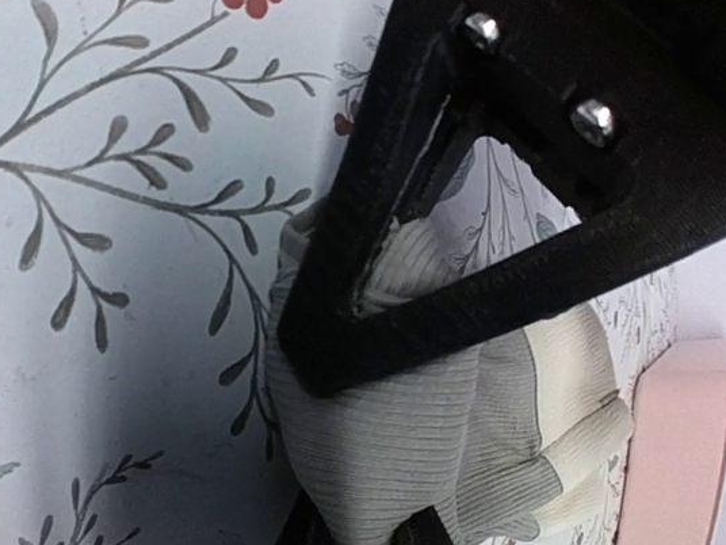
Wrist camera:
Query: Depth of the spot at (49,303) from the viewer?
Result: About 65 mm from the camera.
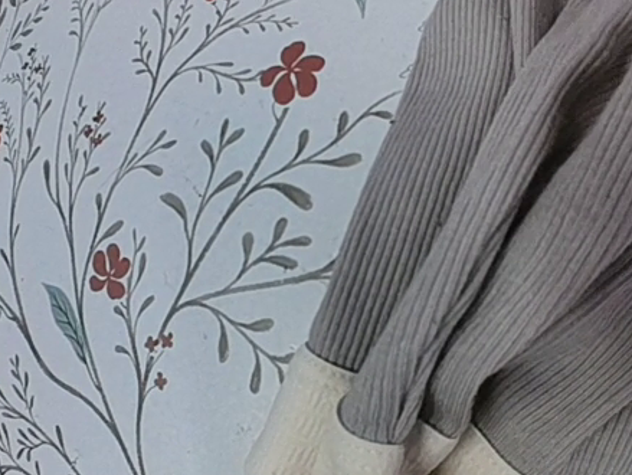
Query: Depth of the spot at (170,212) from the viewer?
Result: About 133 mm from the camera.
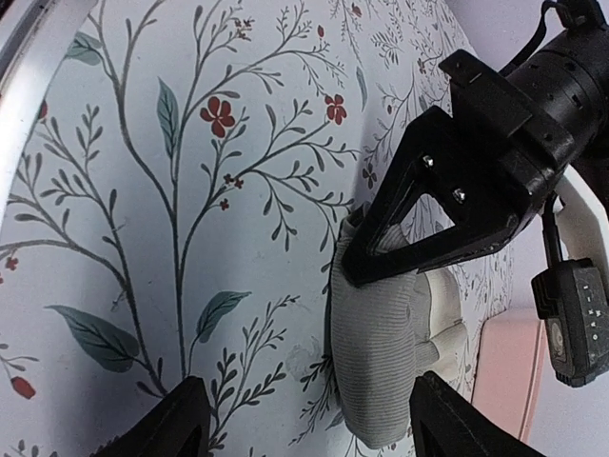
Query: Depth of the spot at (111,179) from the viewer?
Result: About 92 mm from the camera.
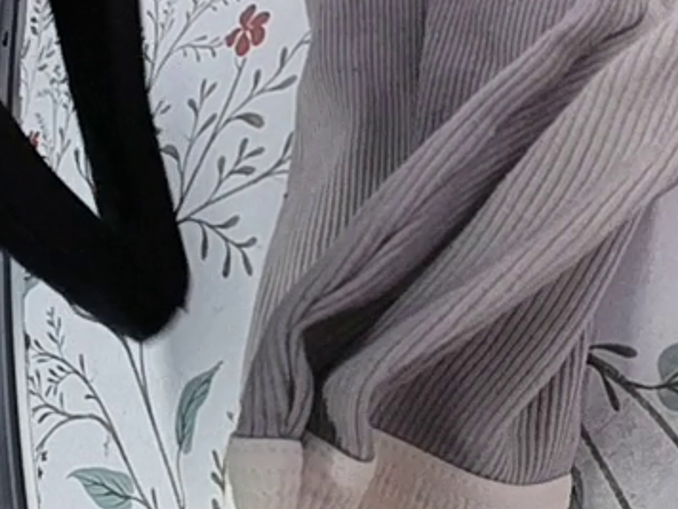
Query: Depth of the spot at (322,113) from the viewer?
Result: About 167 mm from the camera.
